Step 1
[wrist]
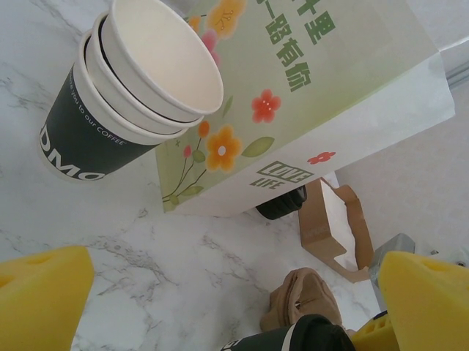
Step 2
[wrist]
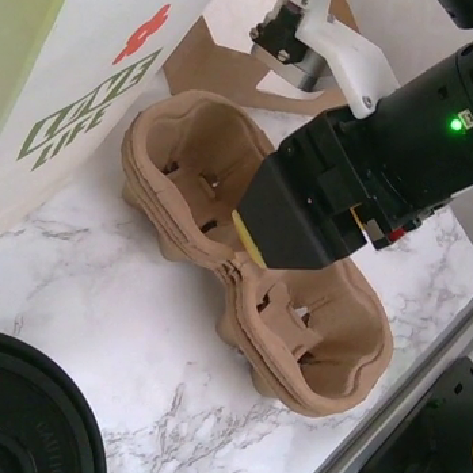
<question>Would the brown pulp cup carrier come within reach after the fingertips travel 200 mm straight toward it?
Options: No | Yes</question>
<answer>No</answer>
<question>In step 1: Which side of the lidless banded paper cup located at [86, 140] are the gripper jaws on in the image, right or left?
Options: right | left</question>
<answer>right</answer>
